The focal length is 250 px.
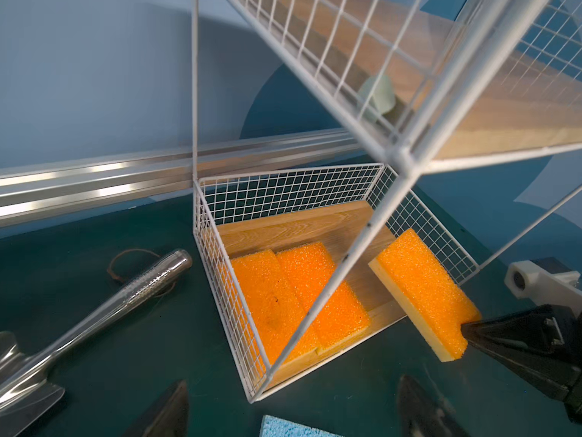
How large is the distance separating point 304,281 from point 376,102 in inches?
9.05

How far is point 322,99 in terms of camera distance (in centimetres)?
7.8

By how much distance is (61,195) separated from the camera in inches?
9.33

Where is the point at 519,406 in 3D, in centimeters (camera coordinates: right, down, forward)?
(27.5, 21.0, 28.7)

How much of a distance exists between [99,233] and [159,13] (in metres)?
0.21

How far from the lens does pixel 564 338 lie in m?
0.20

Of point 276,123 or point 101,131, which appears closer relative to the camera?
point 101,131

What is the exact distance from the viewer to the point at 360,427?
226mm

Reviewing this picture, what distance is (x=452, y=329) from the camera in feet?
0.77

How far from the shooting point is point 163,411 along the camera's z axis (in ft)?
0.24

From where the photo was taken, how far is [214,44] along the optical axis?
10.50 inches

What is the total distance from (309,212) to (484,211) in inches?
14.38

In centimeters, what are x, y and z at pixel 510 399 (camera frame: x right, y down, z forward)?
(26.5, 20.3, 28.8)

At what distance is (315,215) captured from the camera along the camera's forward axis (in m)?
0.39

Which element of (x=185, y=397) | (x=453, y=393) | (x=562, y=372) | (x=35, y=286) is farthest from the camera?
(x=453, y=393)

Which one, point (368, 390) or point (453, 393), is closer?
point (368, 390)

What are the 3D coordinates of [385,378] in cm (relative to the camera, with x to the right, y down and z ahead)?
(10.2, 16.1, 26.3)

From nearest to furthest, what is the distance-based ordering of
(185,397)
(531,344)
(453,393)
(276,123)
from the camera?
(185,397) → (531,344) → (453,393) → (276,123)

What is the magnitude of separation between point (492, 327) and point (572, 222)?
0.35m

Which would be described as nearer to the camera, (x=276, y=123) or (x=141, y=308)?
(x=141, y=308)

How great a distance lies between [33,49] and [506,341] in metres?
0.44

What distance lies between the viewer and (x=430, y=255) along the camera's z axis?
0.910 ft

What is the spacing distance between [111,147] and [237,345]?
227mm
